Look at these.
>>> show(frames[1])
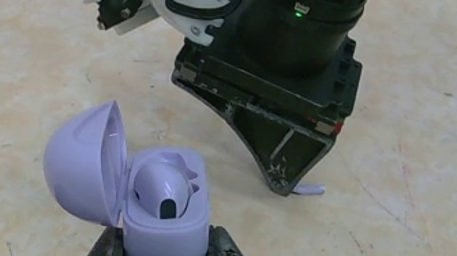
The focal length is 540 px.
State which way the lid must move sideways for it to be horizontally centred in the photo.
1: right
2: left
1
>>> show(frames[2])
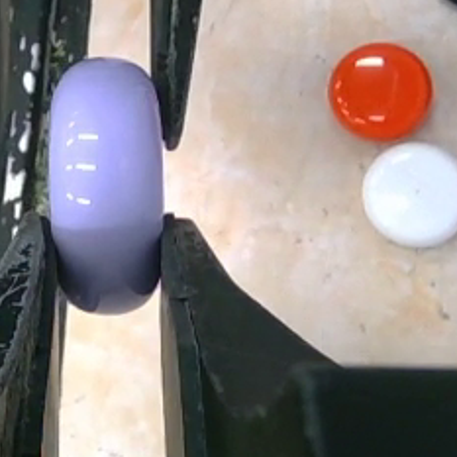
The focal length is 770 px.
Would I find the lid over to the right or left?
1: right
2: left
1
